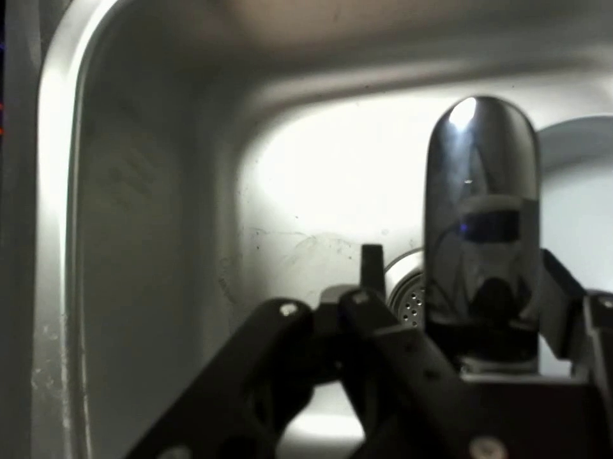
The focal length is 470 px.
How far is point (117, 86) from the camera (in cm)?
31.3
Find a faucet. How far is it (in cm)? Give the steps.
Pixel: (482, 185)
Opposite edges: (424, 233), (538, 235)
Span in pixels = sqrt((538 - 424)^2 + (235 - 233)^2) = 114 px
Real span ≈ 3.6 cm
Distance from the camera = focal length * real span / span in pixels = 470 * 3.6 / 114 = 14.8 cm
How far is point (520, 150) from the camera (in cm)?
14.9
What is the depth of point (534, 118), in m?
0.376
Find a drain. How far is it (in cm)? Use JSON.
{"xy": [403, 273], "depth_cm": 38.4}
